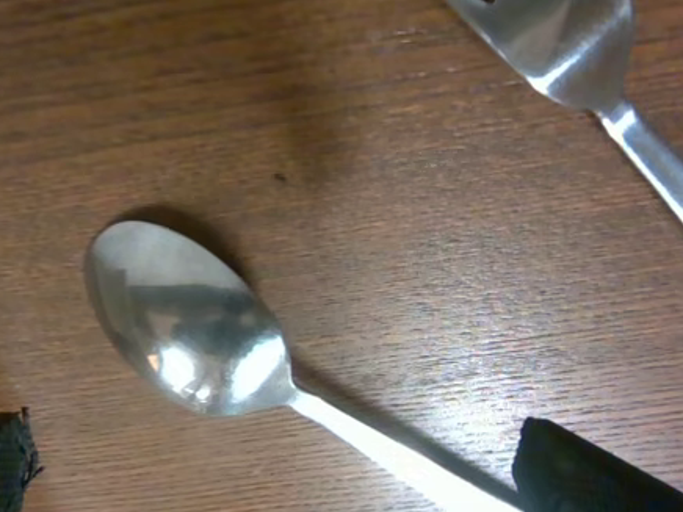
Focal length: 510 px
Input: To find the fork at pixel <552, 21> in the image after spotting the spoon at pixel <190, 328>, should I look right or left?
Output: Right.
Input: To widen the gap between the fork at pixel <552, 21> and the spoon at pixel <190, 328> by nudging only the spoon at pixel <190, 328>, which side of the spoon at pixel <190, 328> do you touch, right or left, in the camera's view?
Output: Right.
